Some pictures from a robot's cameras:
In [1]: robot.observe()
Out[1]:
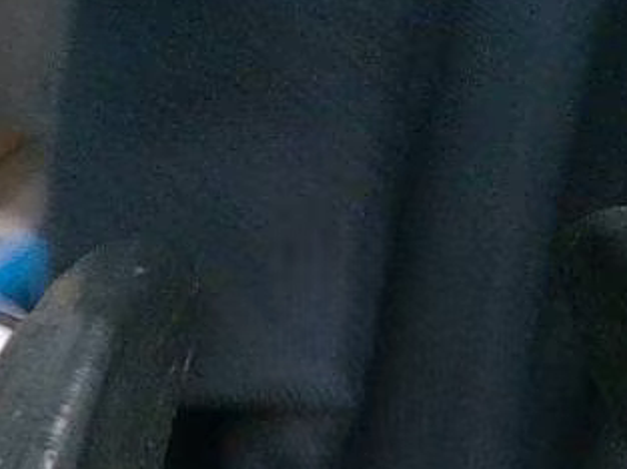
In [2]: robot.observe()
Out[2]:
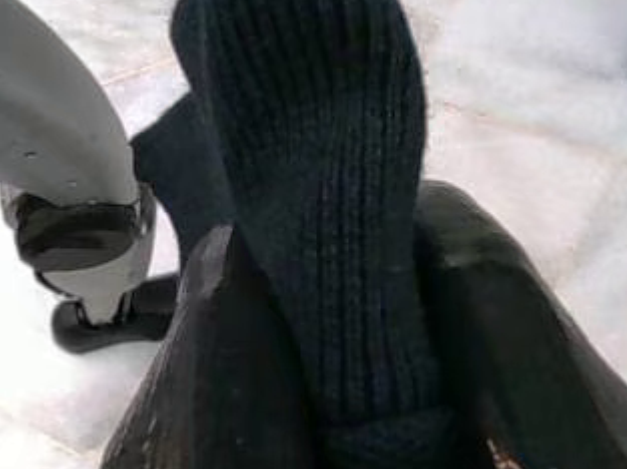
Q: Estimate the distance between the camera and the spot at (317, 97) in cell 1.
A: Roughly 4.0 inches.
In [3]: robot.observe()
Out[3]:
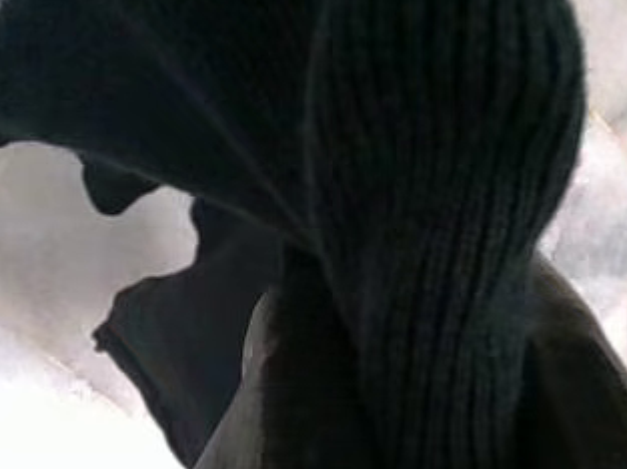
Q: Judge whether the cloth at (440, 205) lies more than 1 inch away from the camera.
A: Yes.
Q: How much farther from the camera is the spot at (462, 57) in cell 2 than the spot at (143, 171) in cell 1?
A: 33.9 inches.
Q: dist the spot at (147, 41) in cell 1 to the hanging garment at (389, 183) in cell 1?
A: Roughly 1.4 inches.
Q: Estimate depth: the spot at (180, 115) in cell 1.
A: Roughly 4.1 inches.
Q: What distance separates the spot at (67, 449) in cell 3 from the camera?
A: Roughly 28.2 inches.
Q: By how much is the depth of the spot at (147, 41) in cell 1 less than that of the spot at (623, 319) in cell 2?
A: 29.6 inches.
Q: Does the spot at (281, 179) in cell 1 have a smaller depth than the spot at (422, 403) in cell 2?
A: No.
